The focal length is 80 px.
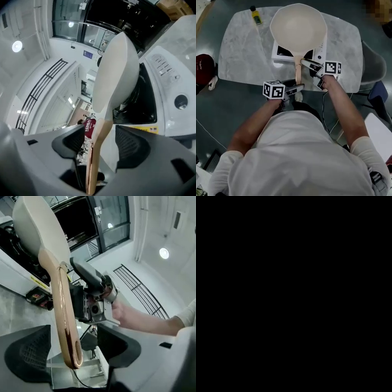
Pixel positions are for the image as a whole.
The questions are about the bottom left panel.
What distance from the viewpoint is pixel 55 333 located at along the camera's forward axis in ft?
0.791

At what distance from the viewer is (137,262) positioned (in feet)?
12.382

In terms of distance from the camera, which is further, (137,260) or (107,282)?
(137,260)

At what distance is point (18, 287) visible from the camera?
4.76 inches

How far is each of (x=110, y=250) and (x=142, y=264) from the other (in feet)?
6.112

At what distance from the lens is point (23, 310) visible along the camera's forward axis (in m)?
0.146

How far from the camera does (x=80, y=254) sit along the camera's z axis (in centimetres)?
261.1

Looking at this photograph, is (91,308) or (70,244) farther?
(70,244)

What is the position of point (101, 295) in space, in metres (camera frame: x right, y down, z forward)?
(0.009, 0.002, 0.186)

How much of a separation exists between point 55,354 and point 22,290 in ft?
0.720

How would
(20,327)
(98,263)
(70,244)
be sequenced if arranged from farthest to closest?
(98,263) → (70,244) → (20,327)

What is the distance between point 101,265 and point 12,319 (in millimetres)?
3351

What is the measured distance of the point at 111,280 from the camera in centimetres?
18.8

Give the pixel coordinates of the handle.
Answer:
(61, 308)

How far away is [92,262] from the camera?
287.4cm

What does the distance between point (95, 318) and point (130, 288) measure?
3.515 m

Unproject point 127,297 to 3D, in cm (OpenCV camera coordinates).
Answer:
(124.4, 17.2, 324.7)

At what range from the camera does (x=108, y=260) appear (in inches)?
124.50
